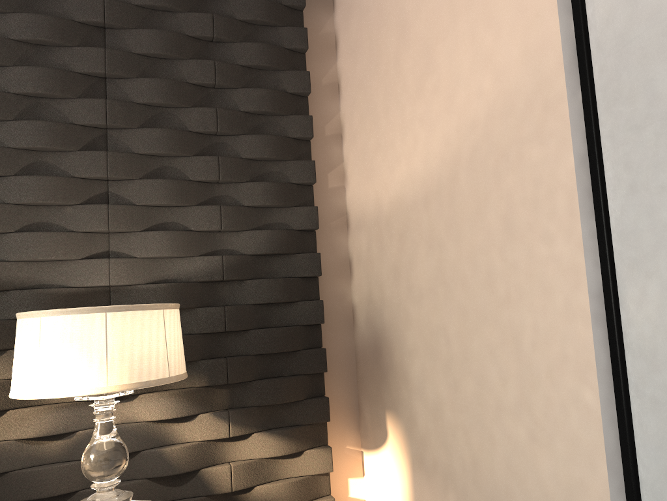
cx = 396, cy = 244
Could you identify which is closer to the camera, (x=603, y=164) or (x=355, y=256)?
(x=603, y=164)

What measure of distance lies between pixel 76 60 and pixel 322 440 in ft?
5.74

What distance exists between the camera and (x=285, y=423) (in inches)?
90.8

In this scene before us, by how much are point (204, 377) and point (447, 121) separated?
52.0 inches

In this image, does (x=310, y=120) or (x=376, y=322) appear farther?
(x=310, y=120)

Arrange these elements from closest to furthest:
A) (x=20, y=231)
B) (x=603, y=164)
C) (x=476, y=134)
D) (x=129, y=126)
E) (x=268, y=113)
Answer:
(x=603, y=164) → (x=476, y=134) → (x=20, y=231) → (x=129, y=126) → (x=268, y=113)

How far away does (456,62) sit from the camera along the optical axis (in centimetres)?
168

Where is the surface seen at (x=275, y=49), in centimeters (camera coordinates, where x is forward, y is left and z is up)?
(245, 52, 83)

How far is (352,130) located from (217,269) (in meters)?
0.82

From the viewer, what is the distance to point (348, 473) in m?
2.45

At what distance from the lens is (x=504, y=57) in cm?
146

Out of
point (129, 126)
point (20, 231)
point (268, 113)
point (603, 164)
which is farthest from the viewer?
point (268, 113)

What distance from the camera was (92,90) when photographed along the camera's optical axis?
2.16m

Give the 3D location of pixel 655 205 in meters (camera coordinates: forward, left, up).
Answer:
(1.11, -0.50, 0.08)

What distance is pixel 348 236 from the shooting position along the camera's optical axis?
2.56 meters

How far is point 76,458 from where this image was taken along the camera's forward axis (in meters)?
1.98

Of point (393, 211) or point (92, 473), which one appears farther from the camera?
point (393, 211)

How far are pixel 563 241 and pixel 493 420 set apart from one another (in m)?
0.56

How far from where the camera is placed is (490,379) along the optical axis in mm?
1553

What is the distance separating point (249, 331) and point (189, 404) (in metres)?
0.34

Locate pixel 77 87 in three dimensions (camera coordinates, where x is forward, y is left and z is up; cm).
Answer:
(213, 118, 58)

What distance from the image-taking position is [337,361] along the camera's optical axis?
2.49 meters

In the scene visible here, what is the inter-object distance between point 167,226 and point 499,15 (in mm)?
1459
